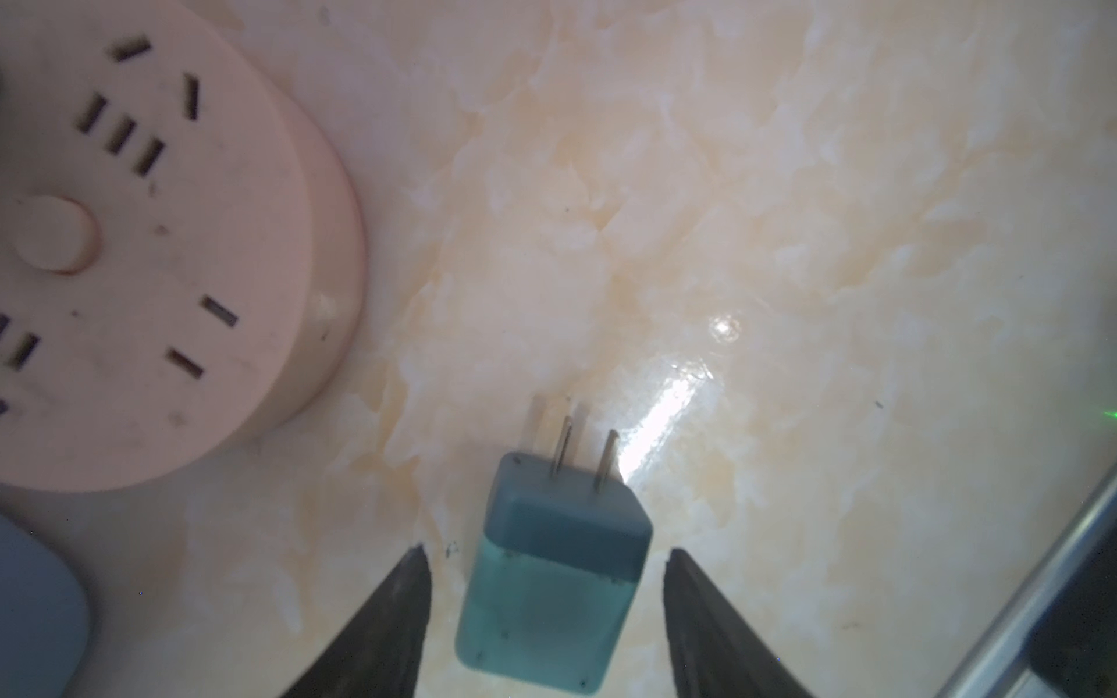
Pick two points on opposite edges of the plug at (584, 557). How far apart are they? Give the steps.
Physical size ≈ 4.1 cm
Edge pixels: (482, 533), (642, 572)
Size in pixels = √((642 − 482)² + (572 − 533)²) = 165 px
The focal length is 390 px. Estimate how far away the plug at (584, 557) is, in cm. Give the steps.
Distance from the camera = focal length × physical size / size in pixels = 390 × 4.1 / 165 = 9.7 cm
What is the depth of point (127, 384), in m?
0.082
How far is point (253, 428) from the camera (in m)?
0.092
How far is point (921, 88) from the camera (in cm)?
12.0
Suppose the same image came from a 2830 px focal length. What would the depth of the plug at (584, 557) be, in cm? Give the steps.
Distance from the camera = focal length × physical size / size in pixels = 2830 × 4.1 / 165 = 70.3 cm
